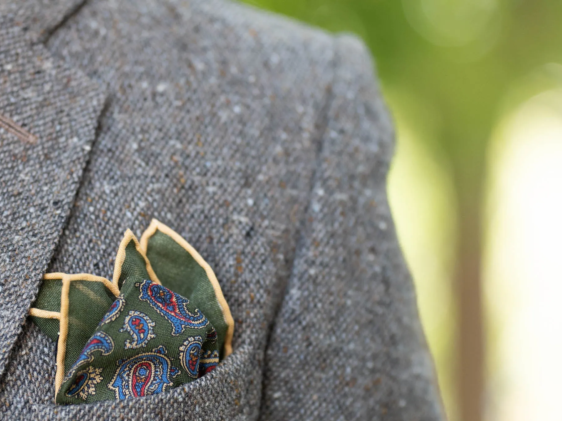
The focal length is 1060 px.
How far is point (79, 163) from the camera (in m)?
0.496
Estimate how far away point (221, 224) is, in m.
0.516
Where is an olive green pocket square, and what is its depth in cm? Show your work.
Position in the image: (136, 321)
Edges: (58, 353), (220, 286)
Apparent span = sqrt((220 - 58)^2 + (353 - 286)^2) = 175 px
Real span ≈ 7.9 cm
Depth = focal length * real span / apparent span = 1060 * 7.9 / 175 = 47.9 cm
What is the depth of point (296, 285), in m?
0.521
